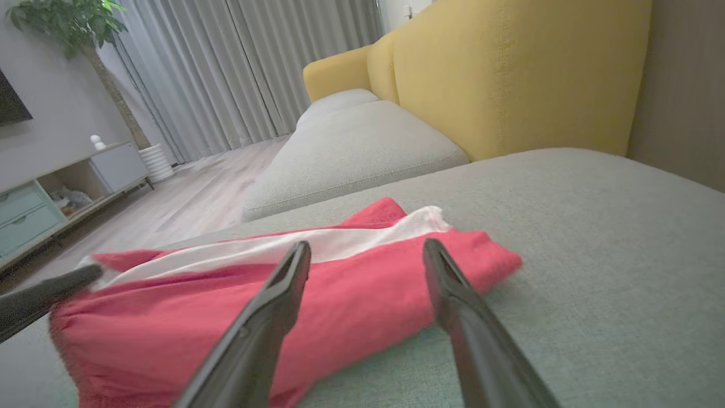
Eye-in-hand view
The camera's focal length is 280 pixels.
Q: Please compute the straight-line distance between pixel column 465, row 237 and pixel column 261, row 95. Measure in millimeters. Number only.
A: 3728
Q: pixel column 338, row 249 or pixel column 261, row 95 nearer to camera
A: pixel column 338, row 249
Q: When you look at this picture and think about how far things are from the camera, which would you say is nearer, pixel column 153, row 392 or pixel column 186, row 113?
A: pixel column 153, row 392
